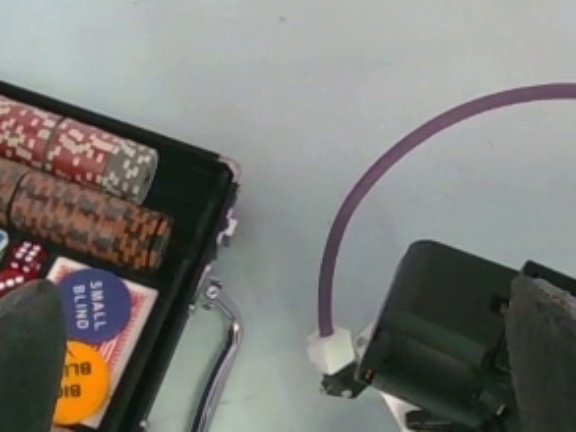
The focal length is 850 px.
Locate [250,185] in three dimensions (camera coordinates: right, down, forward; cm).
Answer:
(-2.6, -2.2, 59.7)

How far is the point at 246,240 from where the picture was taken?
572 millimetres

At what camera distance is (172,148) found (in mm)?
562

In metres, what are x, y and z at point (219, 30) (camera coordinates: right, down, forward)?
(-0.055, -0.149, 0.673)

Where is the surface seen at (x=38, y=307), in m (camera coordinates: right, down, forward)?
(-0.040, 0.014, 0.135)

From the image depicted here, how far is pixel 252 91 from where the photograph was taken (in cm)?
64.5

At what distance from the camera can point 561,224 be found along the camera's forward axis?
0.624m

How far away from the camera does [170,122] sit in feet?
2.017

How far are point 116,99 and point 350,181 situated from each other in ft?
0.595

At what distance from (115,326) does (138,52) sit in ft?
0.807

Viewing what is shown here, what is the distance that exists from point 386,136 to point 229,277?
0.575 feet

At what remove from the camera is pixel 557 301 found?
0.419 feet

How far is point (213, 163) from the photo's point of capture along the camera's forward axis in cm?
56.0

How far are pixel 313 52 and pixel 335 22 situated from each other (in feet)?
0.131

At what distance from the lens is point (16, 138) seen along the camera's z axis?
1.753 ft

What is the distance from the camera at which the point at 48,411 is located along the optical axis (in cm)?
14.1

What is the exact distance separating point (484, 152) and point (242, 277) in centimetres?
22.2
